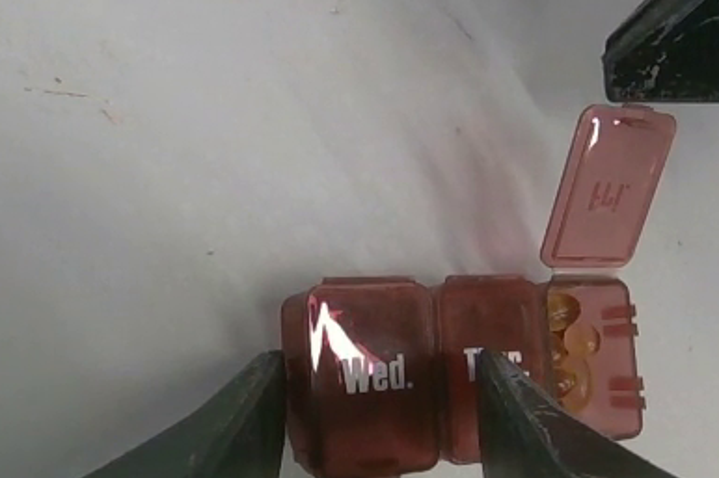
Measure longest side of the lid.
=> 0.039 meters
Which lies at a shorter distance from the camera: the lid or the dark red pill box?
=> The dark red pill box
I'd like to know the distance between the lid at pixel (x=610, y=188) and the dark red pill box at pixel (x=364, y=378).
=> 0.071 meters
